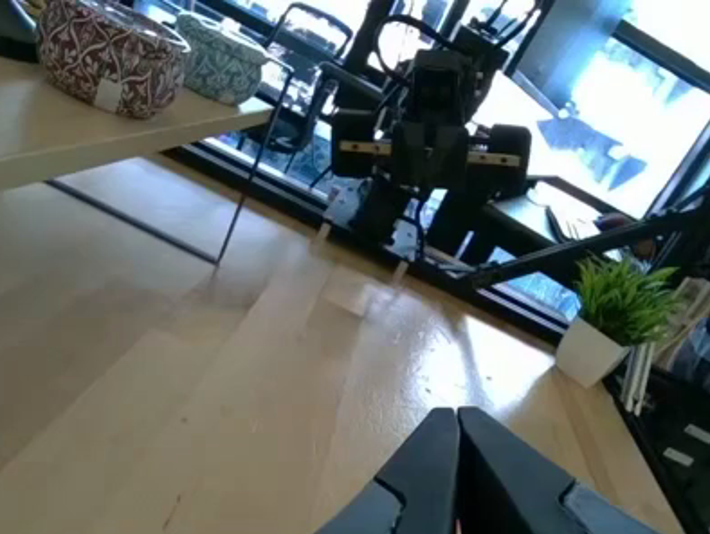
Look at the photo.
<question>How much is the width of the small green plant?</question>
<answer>108 mm.</answer>
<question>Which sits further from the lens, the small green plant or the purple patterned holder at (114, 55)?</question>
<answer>The small green plant.</answer>
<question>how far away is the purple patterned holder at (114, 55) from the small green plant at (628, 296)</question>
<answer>569 mm.</answer>
